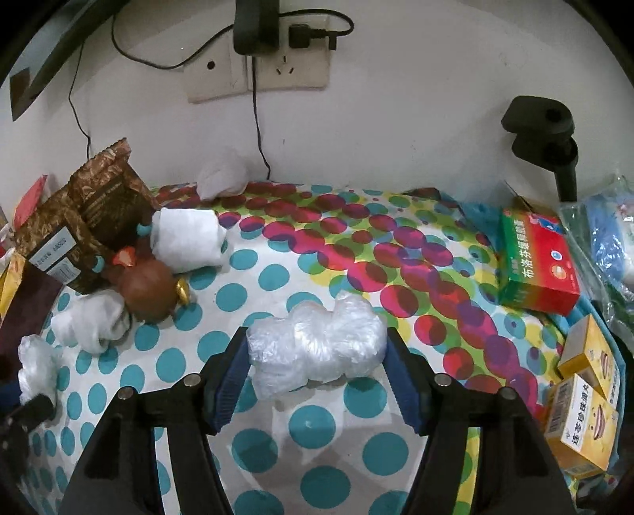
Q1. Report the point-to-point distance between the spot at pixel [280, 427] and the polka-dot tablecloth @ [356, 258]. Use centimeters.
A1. 8.7 cm

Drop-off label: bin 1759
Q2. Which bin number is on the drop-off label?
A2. The drop-off label says bin 1759.

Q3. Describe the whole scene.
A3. A dark two-fingered gripper holds a bundle of clear or white plastic over a surface covered with a colourful dotted cloth. A crinkled brown packet, a round brown object and white bundles sit on the left, while small red-and-green and yellow boxes are on the right. Behind them is a pale wall with sockets and black cables.

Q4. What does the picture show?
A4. It shows a gripper with a bundle of clear or white plastic between its fingers, above a dotted cloth with packets and small boxes around it.

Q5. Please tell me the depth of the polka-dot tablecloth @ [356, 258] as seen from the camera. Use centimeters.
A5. 12.5 cm

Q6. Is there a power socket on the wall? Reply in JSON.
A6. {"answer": "yes"}

